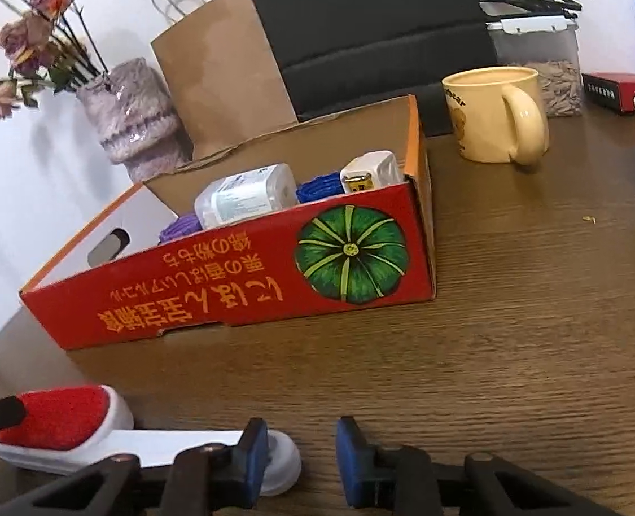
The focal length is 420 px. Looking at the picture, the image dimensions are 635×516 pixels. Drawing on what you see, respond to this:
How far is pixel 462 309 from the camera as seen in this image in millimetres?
210

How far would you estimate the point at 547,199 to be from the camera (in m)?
0.276

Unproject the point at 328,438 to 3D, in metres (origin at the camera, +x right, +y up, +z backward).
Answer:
(0.005, -0.077, -0.168)

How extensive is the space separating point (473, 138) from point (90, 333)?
14.57 inches

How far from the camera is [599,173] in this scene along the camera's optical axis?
287 millimetres

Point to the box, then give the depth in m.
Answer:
(245,285), 0.239 m

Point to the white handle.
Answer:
[188,443]

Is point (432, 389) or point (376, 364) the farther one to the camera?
point (376, 364)

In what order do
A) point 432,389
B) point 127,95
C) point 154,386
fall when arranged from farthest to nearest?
point 127,95, point 154,386, point 432,389

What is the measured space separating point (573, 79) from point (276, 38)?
0.357 meters

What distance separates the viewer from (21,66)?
45.2 centimetres

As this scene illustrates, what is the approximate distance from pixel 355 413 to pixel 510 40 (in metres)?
0.441

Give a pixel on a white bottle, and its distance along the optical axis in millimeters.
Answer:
(245,197), 372 millimeters

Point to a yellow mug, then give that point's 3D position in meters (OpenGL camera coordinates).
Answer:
[499,113], at (0.156, 0.131, -0.327)

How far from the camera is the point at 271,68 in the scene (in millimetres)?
524

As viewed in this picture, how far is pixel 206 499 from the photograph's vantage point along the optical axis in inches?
2.58

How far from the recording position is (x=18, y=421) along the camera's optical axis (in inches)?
7.43

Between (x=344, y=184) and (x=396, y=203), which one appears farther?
(x=344, y=184)

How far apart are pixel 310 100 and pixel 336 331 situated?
364mm

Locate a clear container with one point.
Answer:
(544,59)

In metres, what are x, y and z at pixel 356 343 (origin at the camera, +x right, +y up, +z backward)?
(0.020, -0.044, -0.214)

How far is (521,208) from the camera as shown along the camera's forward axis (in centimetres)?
27.7
